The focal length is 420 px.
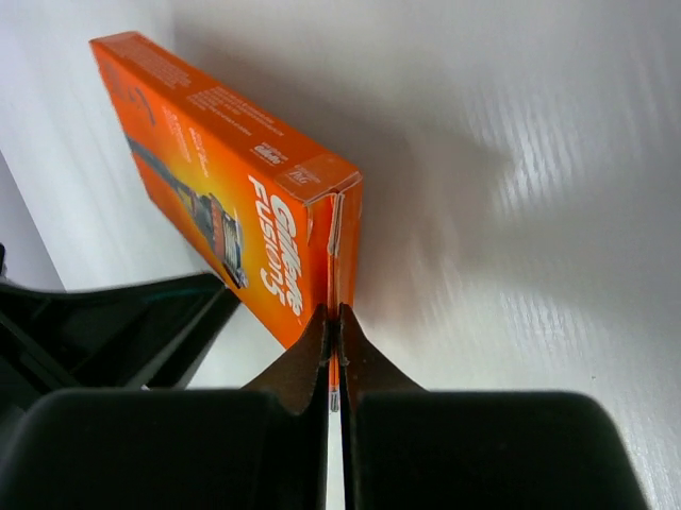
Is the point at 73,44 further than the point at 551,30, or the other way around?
the point at 73,44

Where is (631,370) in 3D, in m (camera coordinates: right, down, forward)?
(0.090, 0.035, 0.127)

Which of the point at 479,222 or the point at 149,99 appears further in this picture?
the point at 149,99

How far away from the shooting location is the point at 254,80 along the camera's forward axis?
0.198 metres

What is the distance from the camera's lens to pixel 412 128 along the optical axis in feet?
0.491

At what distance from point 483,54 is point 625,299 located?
8.4cm

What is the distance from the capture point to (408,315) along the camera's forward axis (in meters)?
0.183

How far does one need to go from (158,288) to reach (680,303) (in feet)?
0.704

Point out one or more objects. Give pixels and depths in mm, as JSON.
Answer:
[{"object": "pack", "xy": [229, 197], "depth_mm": 159}]

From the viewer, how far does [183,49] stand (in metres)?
0.228

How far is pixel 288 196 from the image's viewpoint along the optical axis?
123 millimetres

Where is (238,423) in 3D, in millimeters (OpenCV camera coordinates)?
(-8, 13, 32)

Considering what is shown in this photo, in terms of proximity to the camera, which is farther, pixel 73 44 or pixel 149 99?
pixel 73 44

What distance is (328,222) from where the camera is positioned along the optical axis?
4.97 inches

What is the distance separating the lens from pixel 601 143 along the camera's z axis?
0.368 feet

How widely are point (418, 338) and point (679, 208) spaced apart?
10.6 centimetres

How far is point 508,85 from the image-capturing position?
123mm

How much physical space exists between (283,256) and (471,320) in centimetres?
7.7
